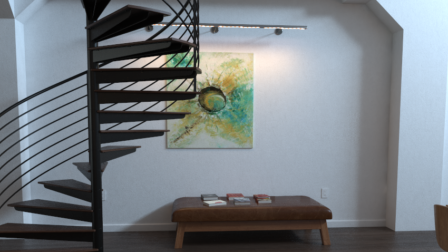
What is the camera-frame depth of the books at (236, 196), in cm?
579.3
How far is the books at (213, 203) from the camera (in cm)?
538.1
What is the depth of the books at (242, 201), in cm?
546.4
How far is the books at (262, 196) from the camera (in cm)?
583.1
